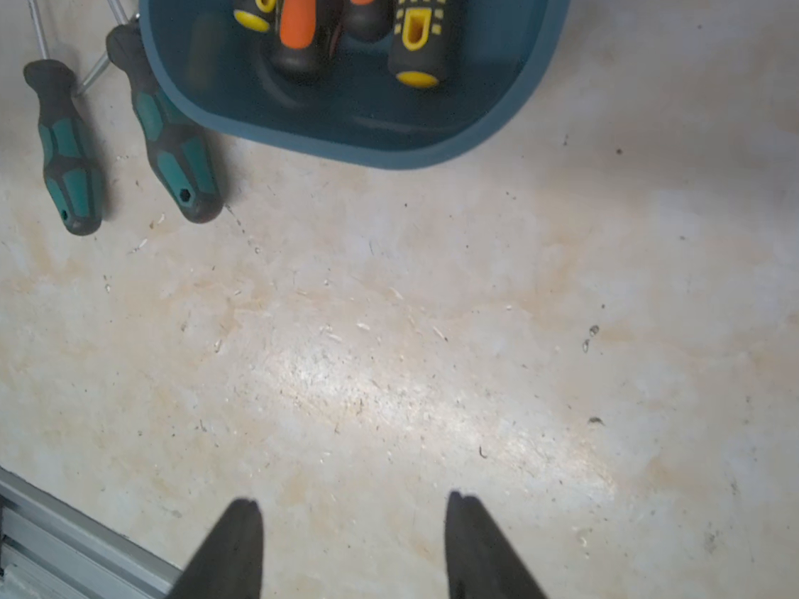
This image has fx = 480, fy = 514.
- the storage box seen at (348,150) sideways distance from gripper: Left by 4 millimeters.
